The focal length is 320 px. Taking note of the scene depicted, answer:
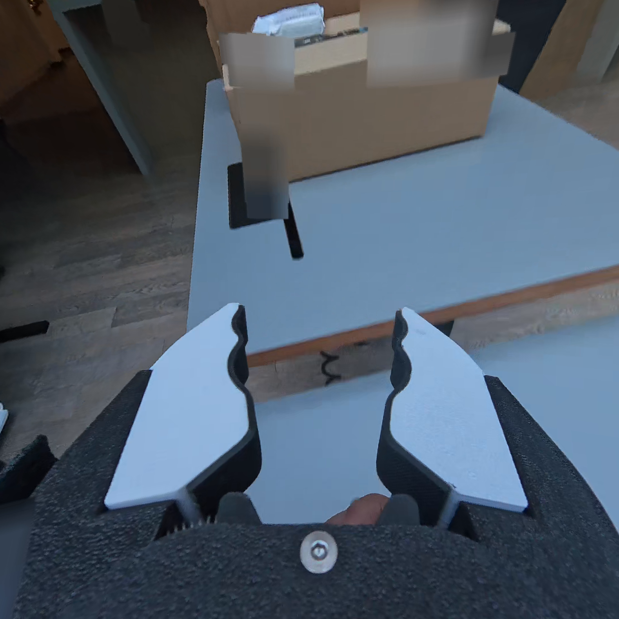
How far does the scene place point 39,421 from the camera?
4.603 feet

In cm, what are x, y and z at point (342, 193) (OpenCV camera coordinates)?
(6.5, -21.2, 60.0)

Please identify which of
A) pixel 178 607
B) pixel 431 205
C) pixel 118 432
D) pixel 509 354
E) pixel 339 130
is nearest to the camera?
pixel 178 607

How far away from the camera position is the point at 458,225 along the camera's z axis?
19.29 inches

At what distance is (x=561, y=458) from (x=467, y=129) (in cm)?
73.4

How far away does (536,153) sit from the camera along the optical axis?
0.587 m

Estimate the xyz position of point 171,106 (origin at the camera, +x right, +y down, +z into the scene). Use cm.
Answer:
(-115.0, -169.7, 286.5)

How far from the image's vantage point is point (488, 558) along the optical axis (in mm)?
45

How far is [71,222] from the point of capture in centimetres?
255.9

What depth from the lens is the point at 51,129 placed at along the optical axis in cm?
416.6

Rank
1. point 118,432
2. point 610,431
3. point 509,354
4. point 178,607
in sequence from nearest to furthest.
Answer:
point 178,607
point 118,432
point 610,431
point 509,354

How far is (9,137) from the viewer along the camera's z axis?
420.5cm

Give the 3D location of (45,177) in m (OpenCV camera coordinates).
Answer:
(-2.481, -1.226, 3.225)

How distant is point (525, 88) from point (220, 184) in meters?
3.693

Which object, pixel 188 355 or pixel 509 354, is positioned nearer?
pixel 188 355

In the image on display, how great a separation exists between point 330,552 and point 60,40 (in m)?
7.201

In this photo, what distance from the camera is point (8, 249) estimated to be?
95.42 inches

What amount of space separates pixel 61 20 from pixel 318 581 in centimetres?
328.9

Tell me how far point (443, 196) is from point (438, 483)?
57.6 cm

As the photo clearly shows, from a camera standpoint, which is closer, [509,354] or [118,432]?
[118,432]

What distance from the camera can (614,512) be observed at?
0.303 meters

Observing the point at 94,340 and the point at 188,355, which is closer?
the point at 188,355

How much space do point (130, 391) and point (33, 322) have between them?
2311 mm
